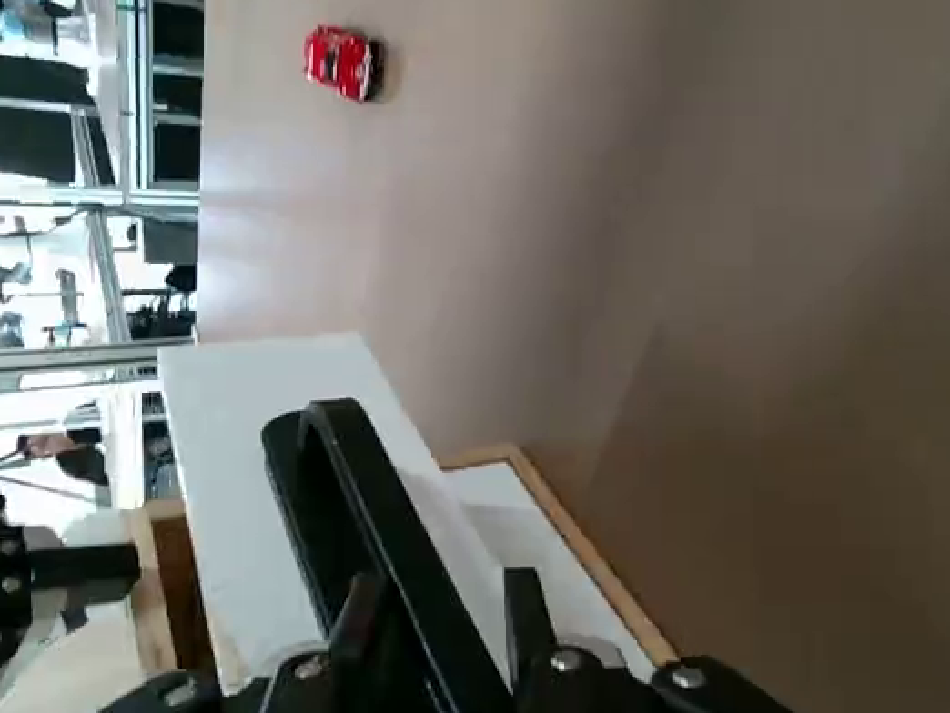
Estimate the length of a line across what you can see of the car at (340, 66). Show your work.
Actual size ≈ 4.5 cm
Opposite edges: (335, 88), (349, 30)
Size in the image = sqrt((349 - 335)^2 + (88 - 30)^2) = 60 px
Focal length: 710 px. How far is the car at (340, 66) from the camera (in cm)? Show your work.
Depth = focal length * actual size / size in the image = 710 * 4.5 / 60 = 53.2 cm
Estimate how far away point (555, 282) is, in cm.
37.0
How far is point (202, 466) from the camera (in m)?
0.218
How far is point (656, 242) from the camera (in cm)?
30.5
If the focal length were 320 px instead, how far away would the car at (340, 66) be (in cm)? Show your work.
Depth = focal length * actual size / size in the image = 320 * 4.5 / 60 = 24.0 cm
